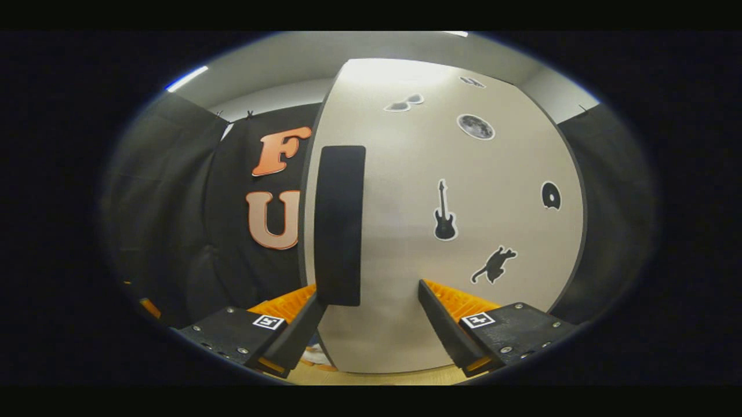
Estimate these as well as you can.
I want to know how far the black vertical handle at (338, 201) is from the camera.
118 mm.
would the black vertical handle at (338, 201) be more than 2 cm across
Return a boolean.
True
